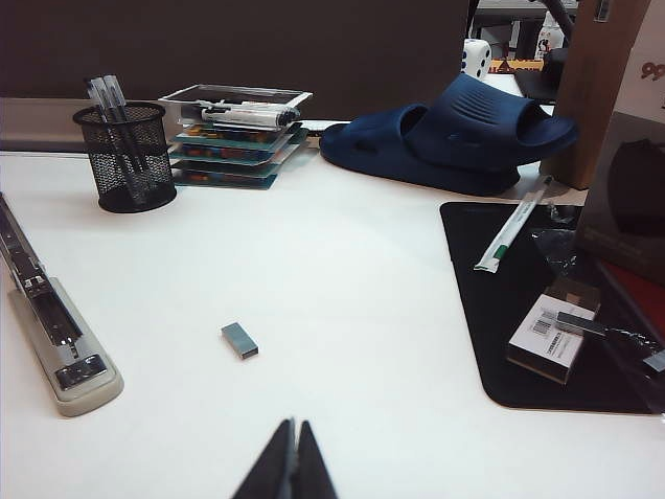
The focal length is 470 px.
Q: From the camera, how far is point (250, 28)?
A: 69.1 cm
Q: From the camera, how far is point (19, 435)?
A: 27.2 cm
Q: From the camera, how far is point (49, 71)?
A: 75.7 cm
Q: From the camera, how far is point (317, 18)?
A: 67.3 cm
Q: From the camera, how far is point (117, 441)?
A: 26.8 cm
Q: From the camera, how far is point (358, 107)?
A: 73.7 cm
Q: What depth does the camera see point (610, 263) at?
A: 40.7 cm
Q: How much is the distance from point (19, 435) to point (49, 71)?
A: 67.6 cm
